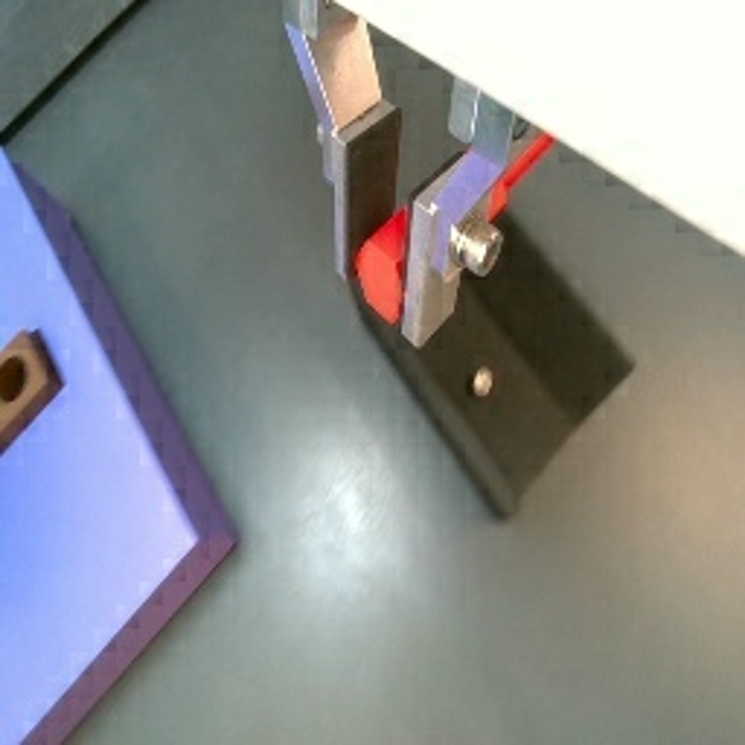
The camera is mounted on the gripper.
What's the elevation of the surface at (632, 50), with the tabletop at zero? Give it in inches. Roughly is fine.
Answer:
approximately 8 in
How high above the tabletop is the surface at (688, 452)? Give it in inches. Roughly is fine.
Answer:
approximately 0 in
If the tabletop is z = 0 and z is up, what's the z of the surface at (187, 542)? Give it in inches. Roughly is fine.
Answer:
approximately 2 in
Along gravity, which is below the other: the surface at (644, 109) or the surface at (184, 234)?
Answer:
the surface at (184, 234)
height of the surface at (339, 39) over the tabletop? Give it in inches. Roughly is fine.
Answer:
approximately 6 in
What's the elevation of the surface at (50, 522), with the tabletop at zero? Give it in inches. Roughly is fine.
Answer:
approximately 2 in
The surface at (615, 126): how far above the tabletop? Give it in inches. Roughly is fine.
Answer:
approximately 8 in
